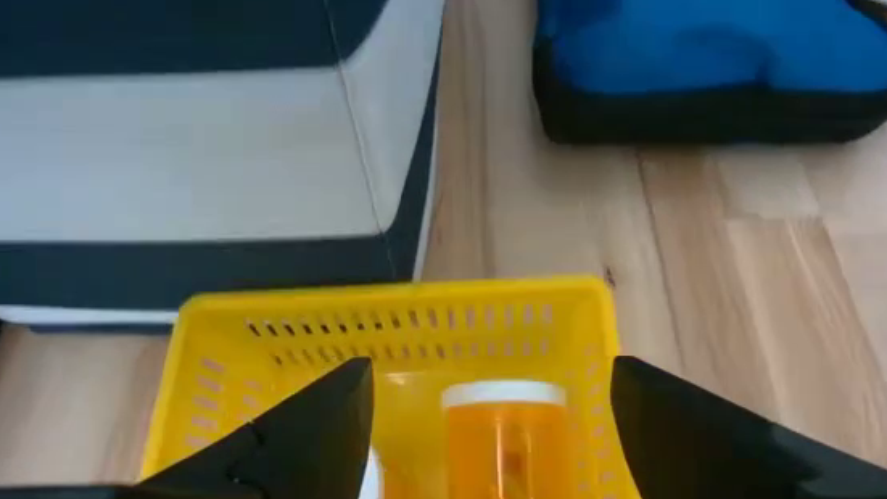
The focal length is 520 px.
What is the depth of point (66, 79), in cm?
10.7
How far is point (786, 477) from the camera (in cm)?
6.0
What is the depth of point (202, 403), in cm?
19.4
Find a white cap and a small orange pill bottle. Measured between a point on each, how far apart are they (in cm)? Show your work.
White cap: at (504, 390), depth: about 17.9 cm
Small orange pill bottle: at (507, 454), depth: about 17.5 cm
Offset across the image: about 2.1 cm
Depth offset = 17.9 - 17.5 = 0.4 cm
Distance = sqrt(offset across the image^2 + depth offset^2) = sqrt(2.1^2 + 0.4^2) = 2.1 cm
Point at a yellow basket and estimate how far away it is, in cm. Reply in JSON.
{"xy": [446, 334], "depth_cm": 20.7}
